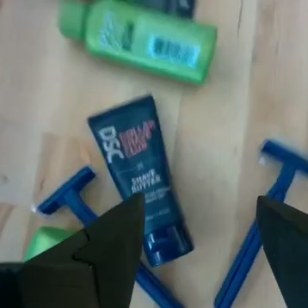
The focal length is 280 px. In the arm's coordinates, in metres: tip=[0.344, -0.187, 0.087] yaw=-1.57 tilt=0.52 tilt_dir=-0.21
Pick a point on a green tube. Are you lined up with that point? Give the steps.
Green tube: at (139, 41)
Spot straight below the gripper: (180, 204)
Offset right in the picture ≈ -0.027 m
Offset up in the picture ≈ 0.097 m
Picture right, in the arm's axes = (cos(yaw), sin(yaw)) = (cos(-1.57), sin(-1.57)) = (0.001, -1.000)
Picture up, in the arm's axes = (-sin(yaw), cos(yaw)) = (1.000, 0.001)
Move = offset right * picture right + offset up * picture up = -0.027 * (0.001, -1.000) + 0.097 * (1.000, 0.001) = (0.097, 0.027) m
New position = tip + move = (0.344, -0.187) + (0.097, 0.027) = (0.441, -0.160) m
Length of the move = sqrt(0.097^2 + 0.027^2) = 0.101 m
Lined up (within 0.02 m)? 0.101 >= 0.02, so no
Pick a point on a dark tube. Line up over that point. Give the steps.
Dark tube: at (141, 185)
Spot straight below the gripper: (180, 204)
Offset right in the picture ≈ -0.024 m
Offset up in the picture ≈ 0.011 m
Picture right, in the arm's axes = (cos(yaw), sin(yaw)) = (cos(-1.57), sin(-1.57)) = (0.001, -1.000)
Picture up, in the arm's axes = (-sin(yaw), cos(yaw)) = (1.000, 0.001)
Move = offset right * picture right + offset up * picture up = -0.024 * (0.001, -1.000) + 0.011 * (1.000, 0.001) = (0.011, 0.024) m
New position = tip + move = (0.344, -0.187) + (0.011, 0.024) = (0.355, -0.163) m
Length of the move = sqrt(0.011^2 + 0.024^2) = 0.026 m
Lined up to begin with (within 0.02 m)? 0.026 >= 0.02, so no
